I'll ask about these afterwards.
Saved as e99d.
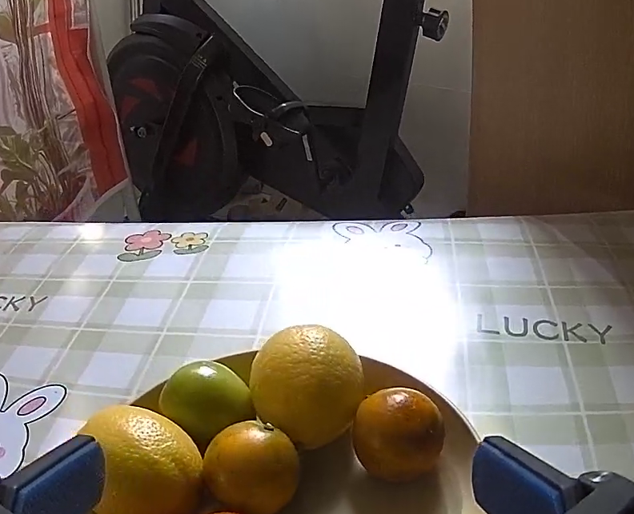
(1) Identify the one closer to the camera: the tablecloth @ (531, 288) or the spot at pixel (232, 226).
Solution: The tablecloth @ (531, 288)
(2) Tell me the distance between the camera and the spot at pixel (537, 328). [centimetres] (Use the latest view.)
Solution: Approximately 37.0 centimeters
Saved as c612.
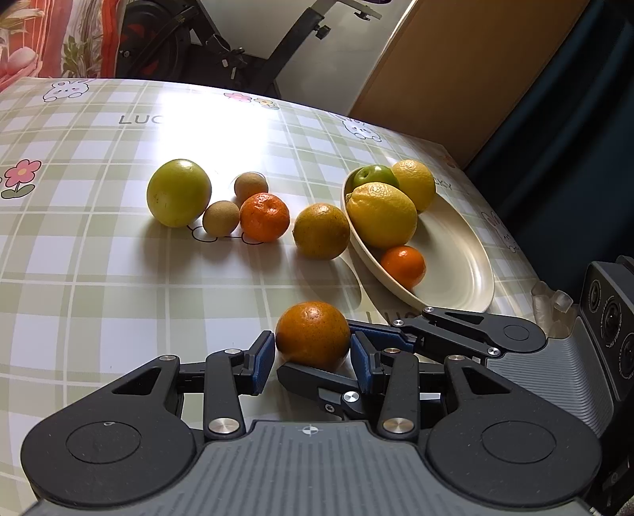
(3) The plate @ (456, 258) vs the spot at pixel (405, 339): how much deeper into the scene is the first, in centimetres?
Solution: Approximately 15.0 centimeters
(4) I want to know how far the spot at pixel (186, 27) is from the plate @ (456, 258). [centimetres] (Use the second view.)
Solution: Approximately 112.0 centimeters
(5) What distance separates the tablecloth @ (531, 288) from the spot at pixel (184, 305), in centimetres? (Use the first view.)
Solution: Approximately 24.9 centimeters
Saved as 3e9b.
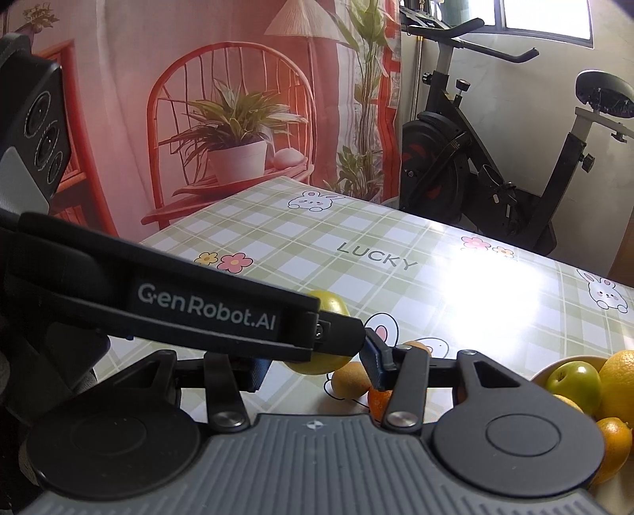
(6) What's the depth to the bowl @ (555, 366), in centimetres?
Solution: Approximately 14.8 centimeters
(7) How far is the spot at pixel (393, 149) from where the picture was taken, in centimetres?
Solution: Approximately 106.8 centimeters
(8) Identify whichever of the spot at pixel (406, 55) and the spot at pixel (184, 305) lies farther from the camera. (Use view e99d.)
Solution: The spot at pixel (406, 55)
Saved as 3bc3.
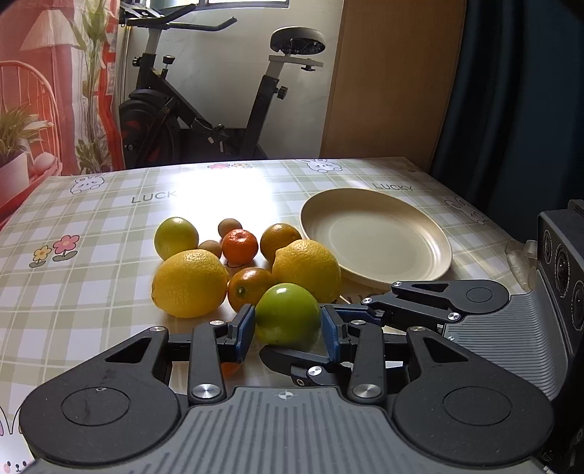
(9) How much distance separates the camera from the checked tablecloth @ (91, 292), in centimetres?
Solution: Approximately 22.6 centimeters
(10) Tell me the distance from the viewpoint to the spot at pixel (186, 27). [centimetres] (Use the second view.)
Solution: Approximately 72.7 centimeters
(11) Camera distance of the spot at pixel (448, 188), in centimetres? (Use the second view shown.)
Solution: Approximately 45.8 centimeters
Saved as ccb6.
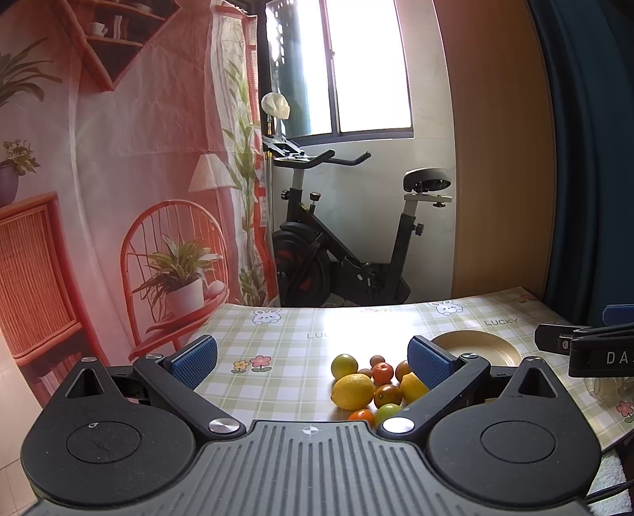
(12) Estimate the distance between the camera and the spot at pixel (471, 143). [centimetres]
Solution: Approximately 70.9 centimeters
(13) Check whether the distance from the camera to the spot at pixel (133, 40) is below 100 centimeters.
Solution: Yes
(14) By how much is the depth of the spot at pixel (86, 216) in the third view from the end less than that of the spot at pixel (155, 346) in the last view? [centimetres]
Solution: 25.3 centimeters
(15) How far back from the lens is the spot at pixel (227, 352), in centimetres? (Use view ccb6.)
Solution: Approximately 60.2 centimeters
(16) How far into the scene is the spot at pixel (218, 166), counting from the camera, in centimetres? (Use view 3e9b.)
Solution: Approximately 61.8 centimeters
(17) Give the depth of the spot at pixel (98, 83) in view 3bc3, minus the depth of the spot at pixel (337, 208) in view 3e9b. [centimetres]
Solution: 26.8 centimeters
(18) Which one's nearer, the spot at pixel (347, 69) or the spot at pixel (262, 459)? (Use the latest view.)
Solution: The spot at pixel (262, 459)
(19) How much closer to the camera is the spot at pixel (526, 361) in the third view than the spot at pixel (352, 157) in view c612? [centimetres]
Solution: 18.6 centimeters
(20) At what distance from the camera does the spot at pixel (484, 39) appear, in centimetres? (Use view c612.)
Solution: Approximately 41.0 centimeters
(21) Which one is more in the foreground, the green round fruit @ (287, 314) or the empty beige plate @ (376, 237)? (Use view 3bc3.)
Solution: The green round fruit
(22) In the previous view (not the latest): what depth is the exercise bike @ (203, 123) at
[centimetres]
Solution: Approximately 90.2 centimeters
